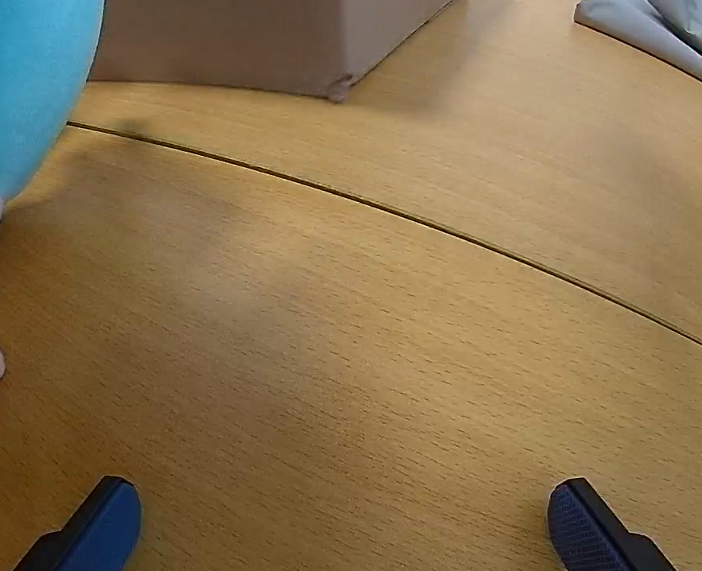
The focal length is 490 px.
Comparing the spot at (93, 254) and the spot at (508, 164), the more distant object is the spot at (508, 164).
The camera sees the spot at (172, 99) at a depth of 25.6 cm.
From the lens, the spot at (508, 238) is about 17.4 cm away.
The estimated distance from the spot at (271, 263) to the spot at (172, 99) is 15.7 cm.
